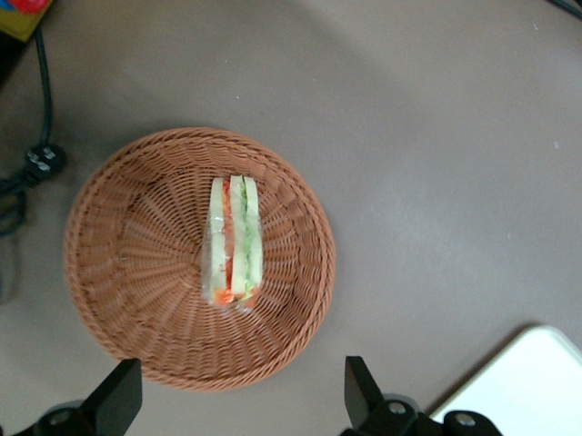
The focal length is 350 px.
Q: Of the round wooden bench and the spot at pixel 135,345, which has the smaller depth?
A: Not in the image.
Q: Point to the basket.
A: 118,273
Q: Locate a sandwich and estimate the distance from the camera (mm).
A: 233,240, 326 mm
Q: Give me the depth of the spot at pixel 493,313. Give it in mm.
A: 443 mm.
